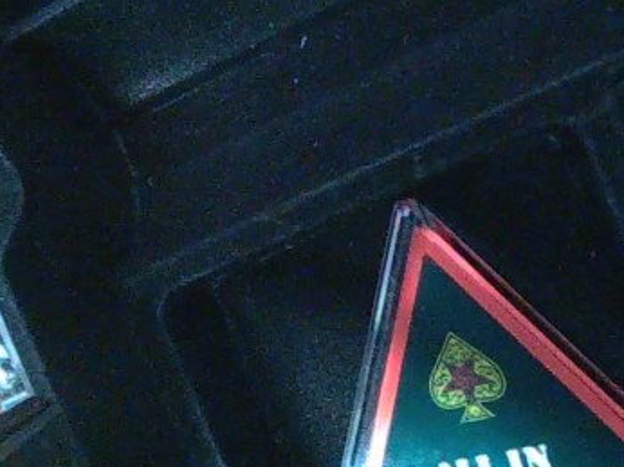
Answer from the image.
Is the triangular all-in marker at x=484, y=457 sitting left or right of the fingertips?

Right.

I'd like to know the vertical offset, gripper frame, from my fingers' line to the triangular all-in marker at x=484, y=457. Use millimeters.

Down 14 mm.

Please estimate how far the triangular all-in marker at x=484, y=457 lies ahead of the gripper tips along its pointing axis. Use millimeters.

10 mm.

